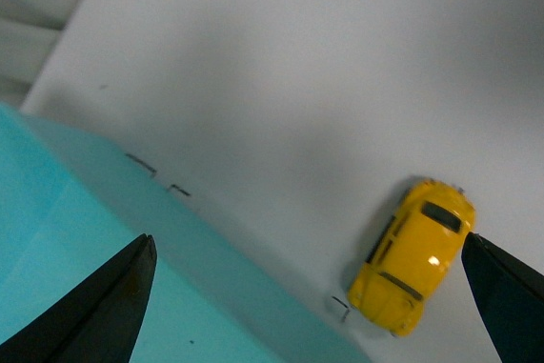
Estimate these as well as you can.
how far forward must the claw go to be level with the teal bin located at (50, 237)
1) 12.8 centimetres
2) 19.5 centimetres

2

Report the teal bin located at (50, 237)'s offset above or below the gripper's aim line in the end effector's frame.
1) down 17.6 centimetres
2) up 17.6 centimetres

1

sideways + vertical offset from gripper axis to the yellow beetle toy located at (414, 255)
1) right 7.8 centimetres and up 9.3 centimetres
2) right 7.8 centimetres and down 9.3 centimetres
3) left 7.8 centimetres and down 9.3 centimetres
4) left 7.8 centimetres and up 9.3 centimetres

2

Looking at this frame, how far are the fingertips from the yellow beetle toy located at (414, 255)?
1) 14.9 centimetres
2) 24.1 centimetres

1

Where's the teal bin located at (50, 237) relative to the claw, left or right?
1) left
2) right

1

